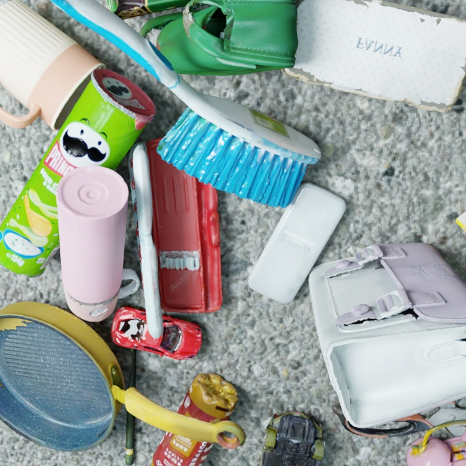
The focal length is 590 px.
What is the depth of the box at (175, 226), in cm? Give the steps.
Edge pixels: (139, 143), (161, 333)
Real span across the line of sight ≈ 20.1 cm
Apparent span = √((161 − 139)² + (333 − 143)²) = 191 px
Distance = focal length × real span ÷ apparent span = 590 × 20.1 ÷ 191 = 62.1 cm
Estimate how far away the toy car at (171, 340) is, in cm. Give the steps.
Edge pixels: (112, 323), (201, 345)
Real span across the line of sight ≈ 10.6 cm
Apparent span = √((201 − 112)² + (345 − 323)²) = 92 px
Distance = focal length × real span ÷ apparent span = 590 × 10.6 ÷ 92 = 68.0 cm
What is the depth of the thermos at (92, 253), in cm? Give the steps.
Edge pixels: (85, 166), (103, 319)
Real span across the line of sight ≈ 16.0 cm
Apparent span = √((103 − 85)² + (319 − 166)²) = 154 px
Distance = focal length × real span ÷ apparent span = 590 × 16.0 ÷ 154 = 61.3 cm
